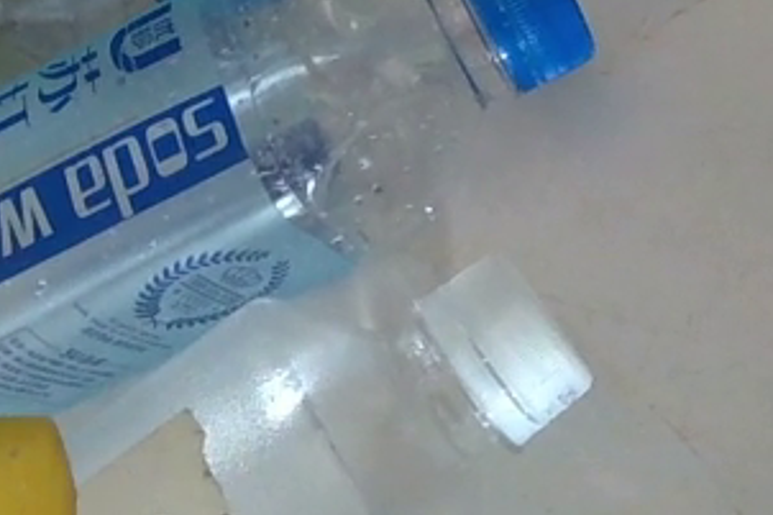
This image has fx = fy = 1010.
Please say whether the white cap at pixel (x=513, y=357) is narrow enough for gripper fingers that open to 0.72 centimeters. (yes/no)
no
The white cap at pixel (x=513, y=357) is fixed in place; which horizontal direction should the blue-capped bottle at pixel (x=198, y=165) be shifted to reach it?
right
Which way does the blue-capped bottle at pixel (x=198, y=165) have to go in the picture to reach the white cap at pixel (x=513, y=357)? Up or down?
down
